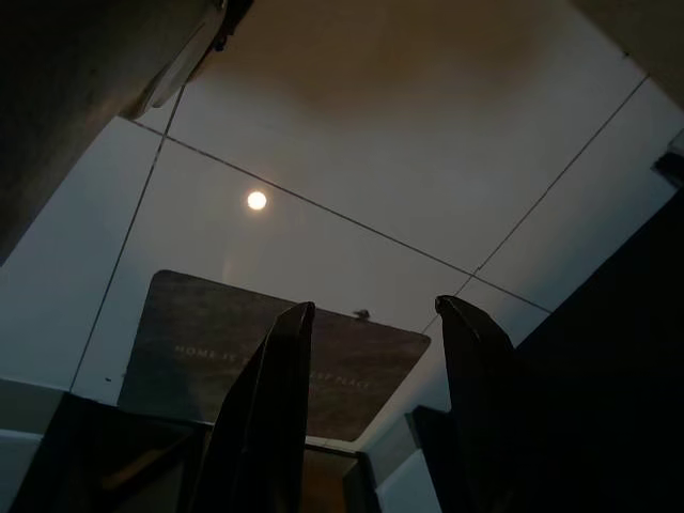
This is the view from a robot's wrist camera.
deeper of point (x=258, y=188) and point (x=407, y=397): Point (x=407, y=397).
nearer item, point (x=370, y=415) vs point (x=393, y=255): Point (x=393, y=255).
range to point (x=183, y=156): 628 millimeters.
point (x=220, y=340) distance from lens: 828 millimeters.
